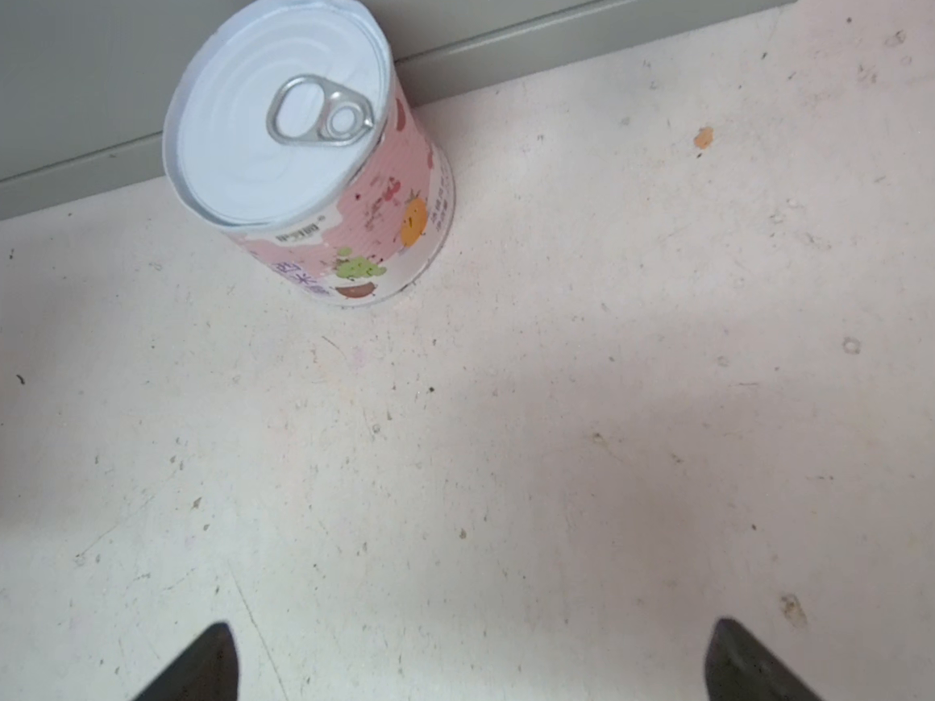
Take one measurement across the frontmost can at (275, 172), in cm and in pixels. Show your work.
Actual span ≈ 6.8 cm
Edges: (195, 212), (408, 106)
Span in pixels = √((408 - 195)² + (212 - 106)²) = 238 px
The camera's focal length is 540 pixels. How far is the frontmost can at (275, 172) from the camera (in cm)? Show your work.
Distance from the camera = focal length · actual span / span in pixels = 540 · 6.8 / 238 = 15.4 cm
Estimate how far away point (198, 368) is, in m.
0.217
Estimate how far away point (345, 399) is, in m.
0.196
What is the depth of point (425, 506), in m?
0.178
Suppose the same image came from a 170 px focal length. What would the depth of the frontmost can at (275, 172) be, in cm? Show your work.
Distance from the camera = focal length · actual span / span in pixels = 170 · 6.8 / 238 = 4.9 cm
